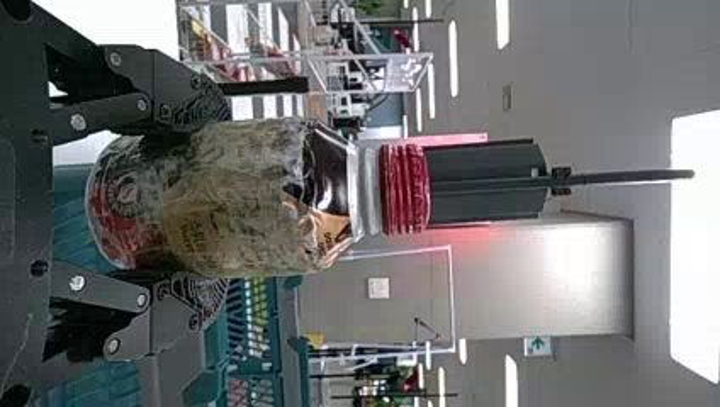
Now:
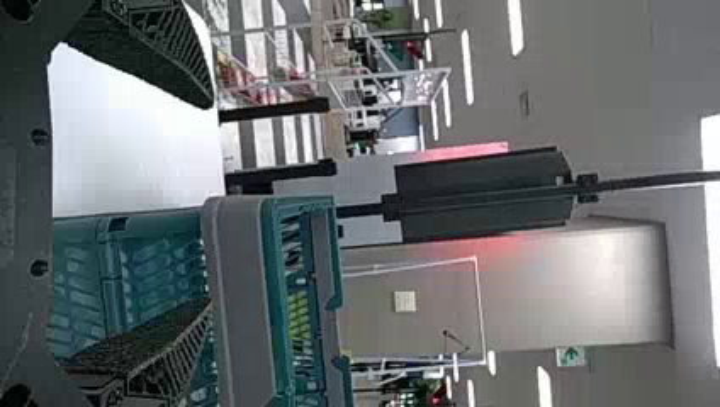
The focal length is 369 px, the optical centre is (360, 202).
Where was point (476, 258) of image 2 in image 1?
[450, 247]
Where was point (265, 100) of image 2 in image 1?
[243, 77]
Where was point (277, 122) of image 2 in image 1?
[258, 103]
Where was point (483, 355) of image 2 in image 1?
[452, 342]
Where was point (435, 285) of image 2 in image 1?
[409, 273]
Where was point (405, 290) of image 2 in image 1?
[379, 277]
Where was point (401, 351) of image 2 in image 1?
[373, 337]
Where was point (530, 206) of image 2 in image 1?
[505, 196]
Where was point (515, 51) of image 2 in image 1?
[500, 45]
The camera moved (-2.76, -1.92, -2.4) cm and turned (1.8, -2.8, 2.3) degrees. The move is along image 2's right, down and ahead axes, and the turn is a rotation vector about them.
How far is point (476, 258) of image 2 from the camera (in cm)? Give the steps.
Same point in image 1: (450, 247)
Lens distortion: small
Without the rotation = (450, 247) rotated by (-1.8, 2.8, -2.3) degrees = (472, 255)
Disparity in x = 472 - 476 = -4 px, too small to triangulate
Estimated depth ≈ 218.8 cm
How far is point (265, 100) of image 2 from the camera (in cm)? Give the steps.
Same point in image 1: (243, 77)
Lens distortion: small
Without the rotation = (243, 77) rotated by (-1.8, 2.8, -2.3) degrees = (259, 96)
Disparity in x = 259 - 265 = -6 px, too small to triangulate
Estimated depth ≈ 206.4 cm
